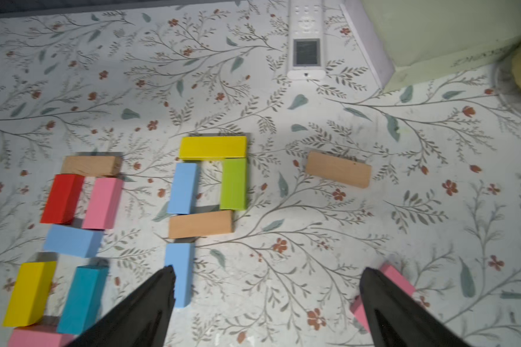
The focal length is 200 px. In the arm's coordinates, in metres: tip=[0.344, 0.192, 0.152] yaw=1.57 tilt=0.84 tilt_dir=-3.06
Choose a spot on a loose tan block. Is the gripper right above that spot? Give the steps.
Loose tan block: at (338, 169)
Going straight down, the gripper lands at: (282, 262)
Gap right in the picture ≈ 0.070 m
Gap up in the picture ≈ 0.097 m
Picture right, in the arm's axes = (cos(yaw), sin(yaw)) = (cos(1.57), sin(1.57)) = (0.001, 1.000)
Picture up, in the arm's axes = (-sin(yaw), cos(yaw)) = (-1.000, 0.001)
Move = gap right · picture right + gap up · picture up = 0.070 · (0.001, 1.000) + 0.097 · (-1.000, 0.001) = (-0.097, 0.070) m
New position = tip + move = (0.344, 0.192) + (-0.097, 0.070) = (0.247, 0.262) m
Distance to move = √((-0.097)² + 0.070²) = 0.120 m
Lined up (within 0.02 m)? 0.120 ≥ 0.02, so no
